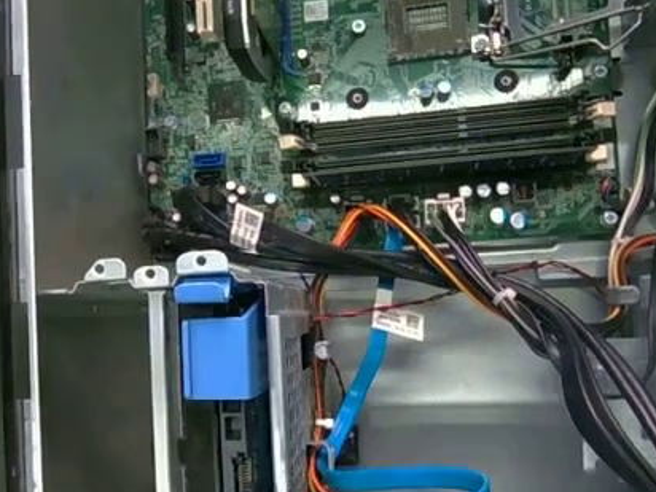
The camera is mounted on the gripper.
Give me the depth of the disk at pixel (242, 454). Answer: 20.1 cm
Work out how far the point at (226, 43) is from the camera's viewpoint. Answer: 29.0 cm
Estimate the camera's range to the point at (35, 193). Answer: 22.3 cm
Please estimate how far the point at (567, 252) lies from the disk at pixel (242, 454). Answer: 21.0 cm
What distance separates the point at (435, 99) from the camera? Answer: 34.2 cm
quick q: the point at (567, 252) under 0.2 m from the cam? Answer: No
